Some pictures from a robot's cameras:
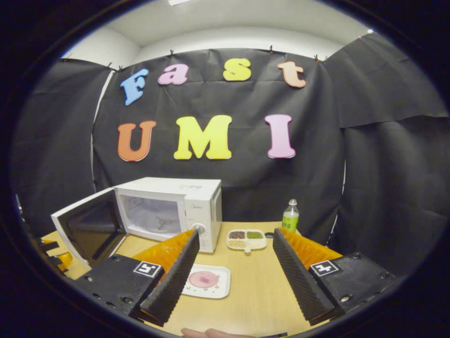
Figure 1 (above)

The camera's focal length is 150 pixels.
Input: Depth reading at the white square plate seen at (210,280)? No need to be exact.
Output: approximately 32 cm
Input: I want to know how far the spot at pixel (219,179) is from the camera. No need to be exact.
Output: approximately 86 cm
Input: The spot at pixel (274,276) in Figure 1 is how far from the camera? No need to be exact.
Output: approximately 34 cm
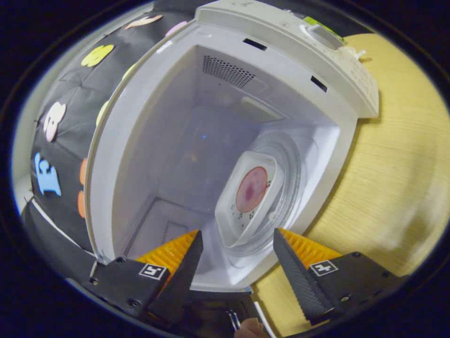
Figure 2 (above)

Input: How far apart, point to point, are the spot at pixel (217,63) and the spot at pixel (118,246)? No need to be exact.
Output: approximately 26 cm
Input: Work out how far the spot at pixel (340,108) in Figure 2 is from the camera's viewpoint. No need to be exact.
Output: approximately 12 cm
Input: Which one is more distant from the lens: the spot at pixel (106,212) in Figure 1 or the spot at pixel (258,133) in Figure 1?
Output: the spot at pixel (258,133) in Figure 1
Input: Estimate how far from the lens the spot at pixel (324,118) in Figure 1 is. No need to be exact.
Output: approximately 76 cm
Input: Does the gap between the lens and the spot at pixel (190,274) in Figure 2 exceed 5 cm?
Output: yes
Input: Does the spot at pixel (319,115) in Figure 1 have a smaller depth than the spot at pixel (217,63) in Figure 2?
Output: no
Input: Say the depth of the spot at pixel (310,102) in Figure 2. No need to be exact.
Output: approximately 12 cm
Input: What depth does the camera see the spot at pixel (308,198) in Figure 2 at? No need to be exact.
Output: approximately 14 cm
